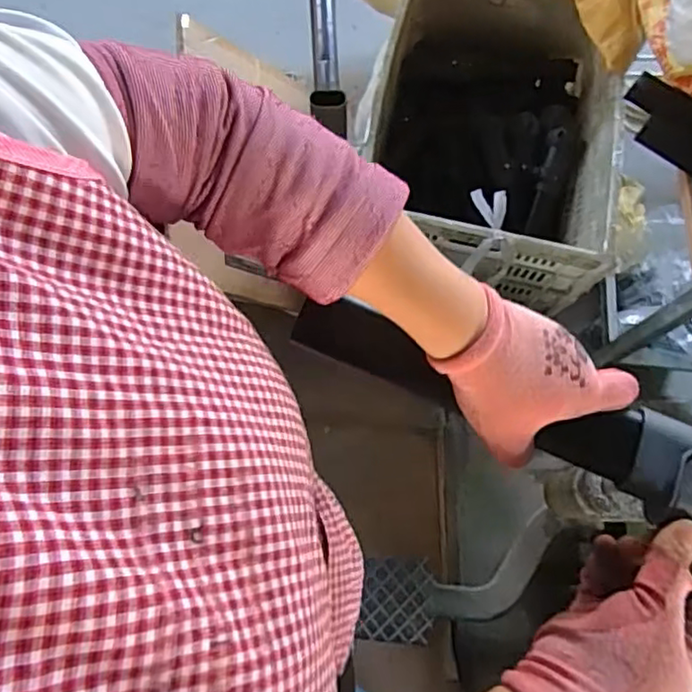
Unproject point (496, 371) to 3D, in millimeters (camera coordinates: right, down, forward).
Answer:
(85, 11, 355)

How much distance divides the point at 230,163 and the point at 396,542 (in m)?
1.138

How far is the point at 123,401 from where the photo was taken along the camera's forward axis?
22.1cm

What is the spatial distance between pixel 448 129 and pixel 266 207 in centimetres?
120.3

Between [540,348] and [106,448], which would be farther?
[540,348]

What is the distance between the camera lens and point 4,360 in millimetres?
193

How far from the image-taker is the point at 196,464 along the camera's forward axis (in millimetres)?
237

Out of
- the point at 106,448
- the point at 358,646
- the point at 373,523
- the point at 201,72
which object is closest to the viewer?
the point at 106,448

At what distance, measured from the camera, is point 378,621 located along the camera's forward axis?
3.945ft

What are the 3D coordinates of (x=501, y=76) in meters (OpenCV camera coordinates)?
(0.375, -0.651, 1.379)

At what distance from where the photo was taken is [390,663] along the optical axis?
117.5cm

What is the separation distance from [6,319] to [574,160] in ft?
4.299

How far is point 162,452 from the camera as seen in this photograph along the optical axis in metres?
0.228

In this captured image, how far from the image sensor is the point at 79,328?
0.215 m

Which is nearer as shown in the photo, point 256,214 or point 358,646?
point 256,214

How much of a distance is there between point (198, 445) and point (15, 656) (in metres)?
0.081

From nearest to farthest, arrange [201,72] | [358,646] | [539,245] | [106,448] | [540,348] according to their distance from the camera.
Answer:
[106,448], [201,72], [540,348], [539,245], [358,646]

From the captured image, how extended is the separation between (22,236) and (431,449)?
3.911 ft

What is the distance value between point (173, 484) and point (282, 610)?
0.215 feet

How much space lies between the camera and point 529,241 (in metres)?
1.074

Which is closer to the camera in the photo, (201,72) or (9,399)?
(9,399)

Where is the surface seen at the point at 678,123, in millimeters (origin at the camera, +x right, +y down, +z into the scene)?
(419, -284, 733)

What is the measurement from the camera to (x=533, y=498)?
122.0 centimetres
